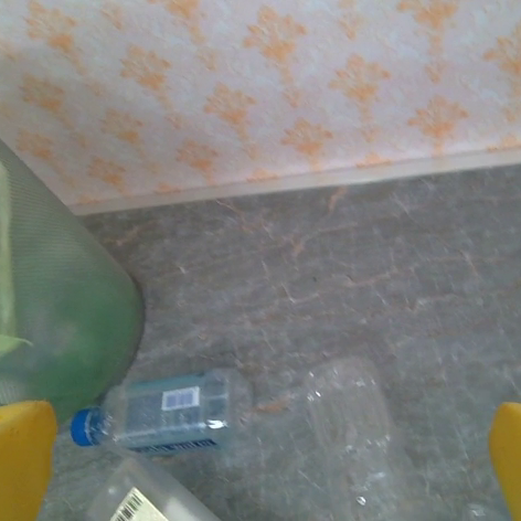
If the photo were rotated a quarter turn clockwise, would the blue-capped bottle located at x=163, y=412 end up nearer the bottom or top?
Top
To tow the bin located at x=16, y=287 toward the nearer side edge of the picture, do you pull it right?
No
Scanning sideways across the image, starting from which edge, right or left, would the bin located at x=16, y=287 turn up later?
Right
